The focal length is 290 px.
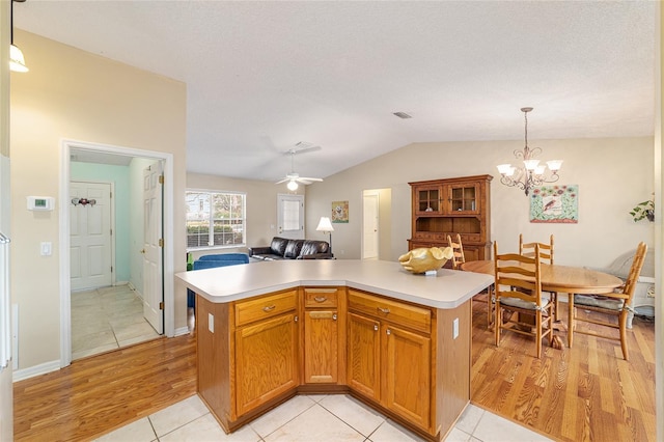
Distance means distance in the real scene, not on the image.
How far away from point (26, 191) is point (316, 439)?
2.95 metres

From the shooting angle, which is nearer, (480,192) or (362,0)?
(362,0)

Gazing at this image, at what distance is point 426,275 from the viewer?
2.07 meters

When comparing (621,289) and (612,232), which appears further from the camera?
(612,232)

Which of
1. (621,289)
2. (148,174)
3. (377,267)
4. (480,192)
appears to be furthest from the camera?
(480,192)

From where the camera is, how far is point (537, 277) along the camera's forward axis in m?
2.59

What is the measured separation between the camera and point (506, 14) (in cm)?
187

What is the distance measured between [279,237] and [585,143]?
6515 mm

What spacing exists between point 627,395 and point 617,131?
335 centimetres

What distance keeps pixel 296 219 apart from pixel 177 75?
5647 millimetres

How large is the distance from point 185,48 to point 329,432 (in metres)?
3.11

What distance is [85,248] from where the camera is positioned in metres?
5.18

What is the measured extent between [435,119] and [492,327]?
2.83m

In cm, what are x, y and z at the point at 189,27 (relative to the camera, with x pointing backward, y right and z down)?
(-219, -108, -147)

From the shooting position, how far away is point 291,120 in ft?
13.9

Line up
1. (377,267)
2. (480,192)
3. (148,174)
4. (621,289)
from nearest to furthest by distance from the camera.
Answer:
(377,267), (621,289), (148,174), (480,192)

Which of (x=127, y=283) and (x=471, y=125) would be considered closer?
(x=471, y=125)

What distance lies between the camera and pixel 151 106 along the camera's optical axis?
2.99 metres

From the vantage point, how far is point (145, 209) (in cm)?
377

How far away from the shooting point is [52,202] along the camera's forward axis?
2486 millimetres

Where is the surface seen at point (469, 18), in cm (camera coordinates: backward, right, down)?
(-195, 93, -137)

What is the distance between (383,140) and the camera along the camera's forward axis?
562 centimetres

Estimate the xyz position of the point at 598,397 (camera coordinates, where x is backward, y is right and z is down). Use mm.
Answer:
(-2115, 1947, 1294)
